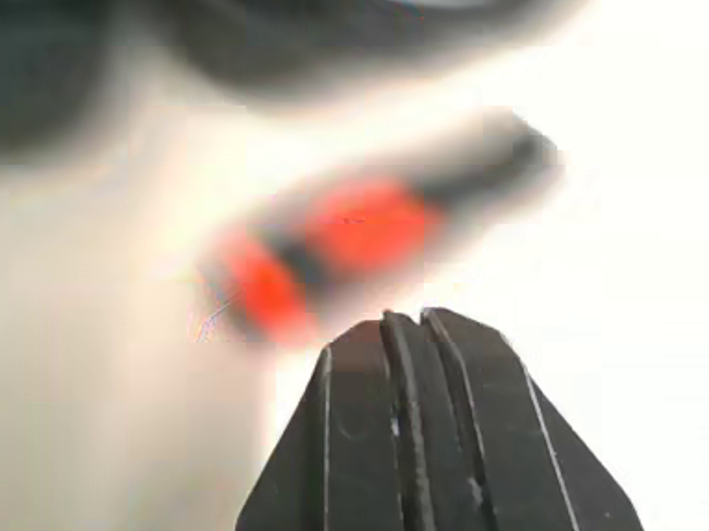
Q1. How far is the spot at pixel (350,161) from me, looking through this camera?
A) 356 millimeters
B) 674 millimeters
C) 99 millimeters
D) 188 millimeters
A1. D) 188 millimeters

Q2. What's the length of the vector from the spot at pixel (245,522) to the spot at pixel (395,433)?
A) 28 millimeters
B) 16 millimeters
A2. B) 16 millimeters

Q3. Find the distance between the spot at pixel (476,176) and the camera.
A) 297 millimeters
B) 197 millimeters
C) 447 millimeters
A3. B) 197 millimeters

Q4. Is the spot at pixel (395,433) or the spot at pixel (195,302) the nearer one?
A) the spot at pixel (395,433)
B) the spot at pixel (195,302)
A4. A) the spot at pixel (395,433)

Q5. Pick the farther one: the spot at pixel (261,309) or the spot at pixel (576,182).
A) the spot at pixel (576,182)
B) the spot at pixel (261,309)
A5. A) the spot at pixel (576,182)

